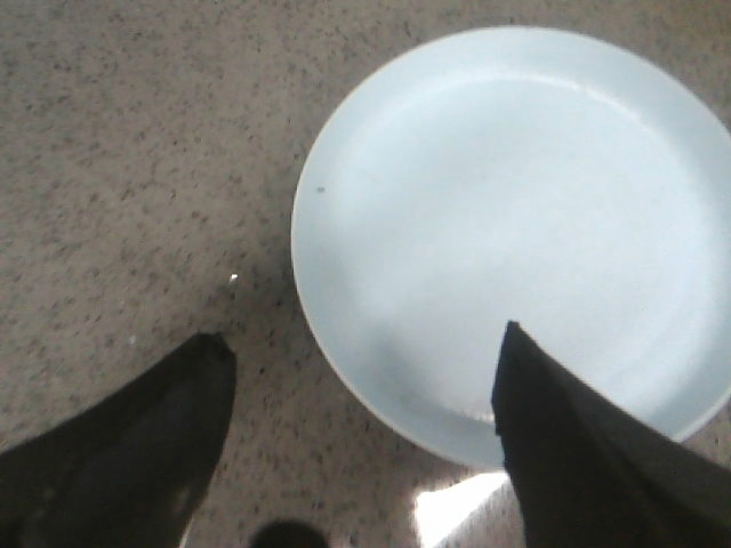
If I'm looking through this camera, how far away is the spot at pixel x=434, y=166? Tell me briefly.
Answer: About 23.8 cm from the camera.
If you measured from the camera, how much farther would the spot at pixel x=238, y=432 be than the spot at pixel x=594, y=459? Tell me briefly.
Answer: Roughly 13.7 cm farther from the camera.
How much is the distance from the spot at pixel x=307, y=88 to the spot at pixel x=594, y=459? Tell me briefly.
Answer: ~20.7 cm
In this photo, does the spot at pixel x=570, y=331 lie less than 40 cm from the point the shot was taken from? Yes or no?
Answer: yes
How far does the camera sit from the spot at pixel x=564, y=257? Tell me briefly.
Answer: I'd say 22.9 cm.
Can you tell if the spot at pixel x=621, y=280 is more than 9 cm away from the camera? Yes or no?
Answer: yes
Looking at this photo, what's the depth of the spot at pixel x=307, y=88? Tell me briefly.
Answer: Estimated at 25.0 cm.
